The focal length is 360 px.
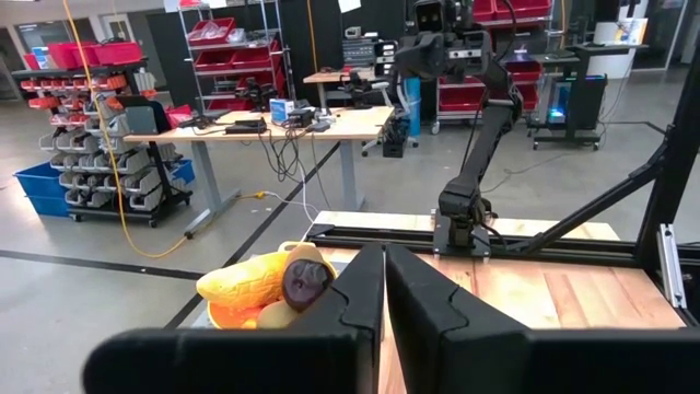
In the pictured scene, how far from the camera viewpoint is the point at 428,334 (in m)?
0.07

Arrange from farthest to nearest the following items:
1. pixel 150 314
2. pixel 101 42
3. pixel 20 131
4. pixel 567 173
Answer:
1. pixel 20 131
2. pixel 567 173
3. pixel 101 42
4. pixel 150 314

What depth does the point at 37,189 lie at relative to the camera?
10.097 feet

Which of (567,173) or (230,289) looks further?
(567,173)

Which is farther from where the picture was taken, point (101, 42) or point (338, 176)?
point (338, 176)

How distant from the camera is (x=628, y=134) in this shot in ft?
12.84

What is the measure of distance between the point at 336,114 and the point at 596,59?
289.6cm

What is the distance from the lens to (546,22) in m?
3.72

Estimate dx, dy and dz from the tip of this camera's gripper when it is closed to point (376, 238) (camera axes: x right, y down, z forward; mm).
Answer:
(50, 76, 784)

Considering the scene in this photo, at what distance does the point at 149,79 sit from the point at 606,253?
121.65 inches

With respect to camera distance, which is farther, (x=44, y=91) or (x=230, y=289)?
(x=44, y=91)

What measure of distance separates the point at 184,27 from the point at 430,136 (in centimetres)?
375.1

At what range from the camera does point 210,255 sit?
2438 millimetres

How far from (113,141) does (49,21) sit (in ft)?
7.17

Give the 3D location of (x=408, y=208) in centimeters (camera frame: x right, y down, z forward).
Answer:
(44.0, 6.5, 281.3)

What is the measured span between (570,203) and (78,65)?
3740 millimetres

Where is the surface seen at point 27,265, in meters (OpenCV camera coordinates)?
(-2.306, 0.462, 2.487)

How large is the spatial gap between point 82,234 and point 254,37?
130.59 inches

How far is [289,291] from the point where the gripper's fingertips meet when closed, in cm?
28.4

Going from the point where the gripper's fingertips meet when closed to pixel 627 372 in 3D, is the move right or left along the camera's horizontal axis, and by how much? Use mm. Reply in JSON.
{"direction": "right", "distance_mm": 18}

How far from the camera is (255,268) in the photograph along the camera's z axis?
421 mm

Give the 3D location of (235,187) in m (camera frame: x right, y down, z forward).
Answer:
(-1.128, -0.120, 3.403)

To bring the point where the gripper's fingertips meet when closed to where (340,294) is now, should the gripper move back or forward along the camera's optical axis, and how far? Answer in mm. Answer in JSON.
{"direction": "back", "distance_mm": 38}

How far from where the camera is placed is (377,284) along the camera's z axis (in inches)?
3.06

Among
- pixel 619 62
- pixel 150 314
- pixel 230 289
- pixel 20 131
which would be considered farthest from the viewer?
pixel 20 131

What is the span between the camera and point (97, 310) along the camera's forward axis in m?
2.01

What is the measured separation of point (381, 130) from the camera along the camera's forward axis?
2112 millimetres
